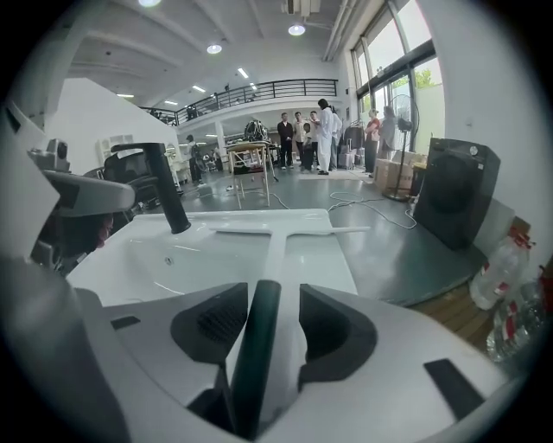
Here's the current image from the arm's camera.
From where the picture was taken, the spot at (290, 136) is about 344 centimetres away.
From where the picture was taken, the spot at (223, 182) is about 301 centimetres away.
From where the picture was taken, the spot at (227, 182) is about 301 centimetres away.
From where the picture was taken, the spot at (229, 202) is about 180 centimetres away.
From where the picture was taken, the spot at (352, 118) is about 332 centimetres away.
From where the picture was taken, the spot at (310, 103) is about 387 centimetres away.
